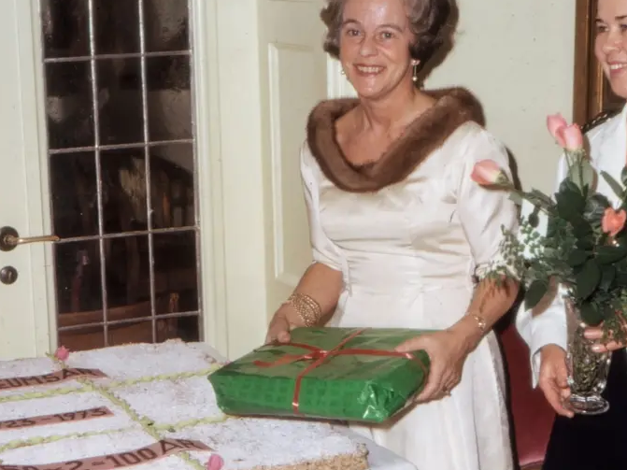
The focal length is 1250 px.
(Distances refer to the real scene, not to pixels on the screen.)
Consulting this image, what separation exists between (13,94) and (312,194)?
119 cm

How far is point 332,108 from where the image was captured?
3.12 m

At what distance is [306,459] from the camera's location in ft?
7.46

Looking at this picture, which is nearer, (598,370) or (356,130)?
(598,370)

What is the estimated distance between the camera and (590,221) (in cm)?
230

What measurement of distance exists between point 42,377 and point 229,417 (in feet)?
1.65

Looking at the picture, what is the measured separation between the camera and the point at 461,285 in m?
2.96

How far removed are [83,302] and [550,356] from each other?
1.79 m

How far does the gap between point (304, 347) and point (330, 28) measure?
2.81 feet

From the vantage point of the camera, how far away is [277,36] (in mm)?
3884

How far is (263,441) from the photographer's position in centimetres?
236

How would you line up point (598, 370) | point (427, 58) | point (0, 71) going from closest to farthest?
point (598, 370) < point (427, 58) < point (0, 71)

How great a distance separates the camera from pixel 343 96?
11.3 feet

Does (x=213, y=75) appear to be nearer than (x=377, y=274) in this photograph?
No

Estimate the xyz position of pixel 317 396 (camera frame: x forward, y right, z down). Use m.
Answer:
(2.33, 0.01, 0.30)

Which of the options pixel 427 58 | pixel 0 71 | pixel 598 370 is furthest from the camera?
pixel 0 71

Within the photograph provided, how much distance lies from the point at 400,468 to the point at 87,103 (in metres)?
1.93

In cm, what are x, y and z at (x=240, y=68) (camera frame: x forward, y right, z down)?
(401, -23, -53)

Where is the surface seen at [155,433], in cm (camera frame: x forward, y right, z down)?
(239, -30, 38)

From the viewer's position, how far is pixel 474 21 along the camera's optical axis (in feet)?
12.3

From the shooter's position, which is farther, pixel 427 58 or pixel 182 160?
pixel 182 160

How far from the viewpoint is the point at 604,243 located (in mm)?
2316

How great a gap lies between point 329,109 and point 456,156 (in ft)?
1.35
